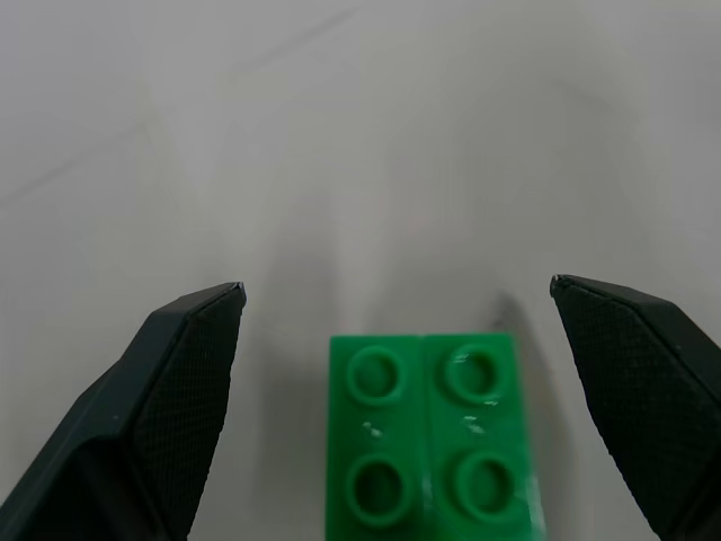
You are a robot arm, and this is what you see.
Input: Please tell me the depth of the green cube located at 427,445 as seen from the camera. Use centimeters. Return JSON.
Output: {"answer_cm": 7.0}
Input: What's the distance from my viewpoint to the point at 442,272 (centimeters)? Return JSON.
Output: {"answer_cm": 11.3}
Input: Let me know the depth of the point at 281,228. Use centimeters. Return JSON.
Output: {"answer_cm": 12.0}
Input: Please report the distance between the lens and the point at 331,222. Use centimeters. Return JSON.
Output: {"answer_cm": 12.0}
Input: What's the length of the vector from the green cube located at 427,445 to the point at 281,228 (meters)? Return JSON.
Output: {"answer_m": 0.071}
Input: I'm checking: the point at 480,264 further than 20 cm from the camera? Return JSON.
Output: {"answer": false}
